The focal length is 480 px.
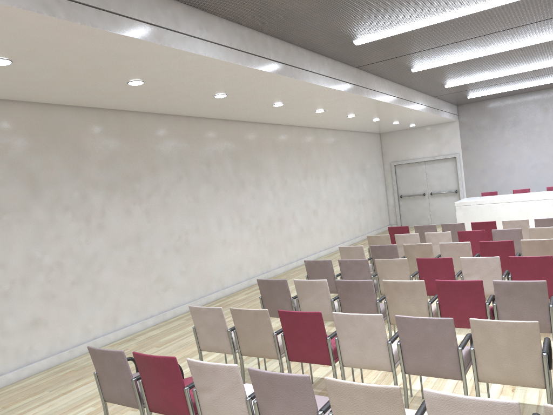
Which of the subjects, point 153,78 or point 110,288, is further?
point 110,288

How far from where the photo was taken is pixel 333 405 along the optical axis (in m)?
2.77

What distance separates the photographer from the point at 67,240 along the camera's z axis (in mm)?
6677

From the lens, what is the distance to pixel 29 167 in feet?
20.7

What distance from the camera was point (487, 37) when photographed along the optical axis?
7.74 m

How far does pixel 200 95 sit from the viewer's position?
718 cm

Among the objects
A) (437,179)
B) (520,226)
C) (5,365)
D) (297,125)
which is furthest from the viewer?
(437,179)

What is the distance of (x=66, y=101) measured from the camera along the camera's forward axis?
259 inches

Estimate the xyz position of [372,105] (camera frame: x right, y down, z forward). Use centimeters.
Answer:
(208, -220, 1032)

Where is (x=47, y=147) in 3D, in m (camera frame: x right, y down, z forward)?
(-3.12, -0.83, 6.54)

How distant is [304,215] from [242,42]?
7045 mm

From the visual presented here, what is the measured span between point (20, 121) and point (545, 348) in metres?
6.33

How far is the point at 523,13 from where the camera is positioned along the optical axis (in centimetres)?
667

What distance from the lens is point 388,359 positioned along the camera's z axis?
3934 millimetres

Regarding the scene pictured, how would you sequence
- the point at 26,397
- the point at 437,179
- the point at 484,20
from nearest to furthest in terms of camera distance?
the point at 26,397
the point at 484,20
the point at 437,179

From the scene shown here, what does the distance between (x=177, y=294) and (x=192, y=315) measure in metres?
3.52

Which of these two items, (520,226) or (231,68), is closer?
(231,68)

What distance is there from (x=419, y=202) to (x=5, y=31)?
15.2m

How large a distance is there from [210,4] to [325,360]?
12.4 ft

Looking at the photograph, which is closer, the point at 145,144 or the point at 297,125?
the point at 145,144

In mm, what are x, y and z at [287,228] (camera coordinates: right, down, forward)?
(255, 506, 11603)

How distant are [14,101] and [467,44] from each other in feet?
23.0

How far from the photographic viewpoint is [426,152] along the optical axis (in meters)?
16.7
